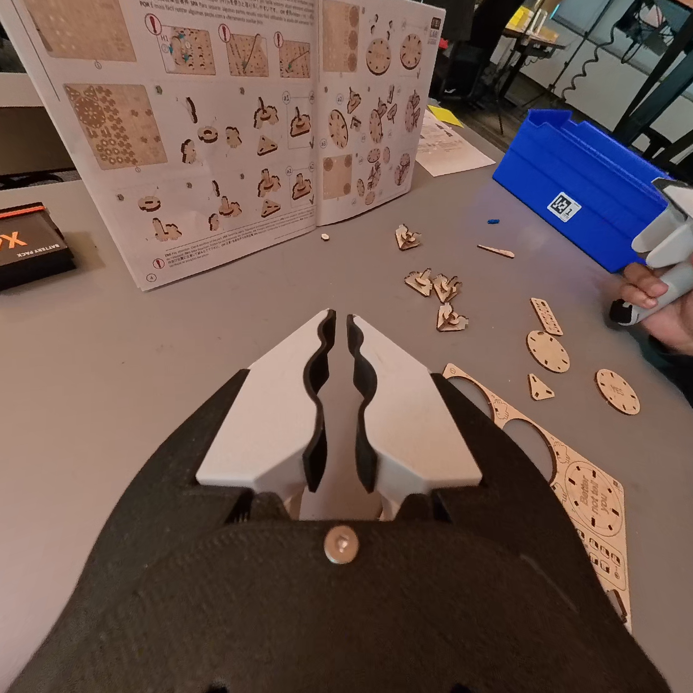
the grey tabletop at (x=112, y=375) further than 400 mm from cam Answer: no
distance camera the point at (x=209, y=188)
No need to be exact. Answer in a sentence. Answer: From the viewpoint of this photo, the point at (x=209, y=188) is 21 cm away.
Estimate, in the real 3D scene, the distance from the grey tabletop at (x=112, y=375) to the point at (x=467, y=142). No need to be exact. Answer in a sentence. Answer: As the crow flies, the grey tabletop at (x=112, y=375) to the point at (x=467, y=142) is 72 cm.
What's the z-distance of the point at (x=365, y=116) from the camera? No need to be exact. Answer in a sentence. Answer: The point at (x=365, y=116) appears at a camera distance of 28 cm.
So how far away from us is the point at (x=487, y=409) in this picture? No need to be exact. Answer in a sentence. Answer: The range from the camera to the point at (x=487, y=409) is 25 cm.
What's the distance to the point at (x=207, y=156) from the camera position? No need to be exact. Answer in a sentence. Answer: In this image, the depth of the point at (x=207, y=156) is roughly 20 cm.
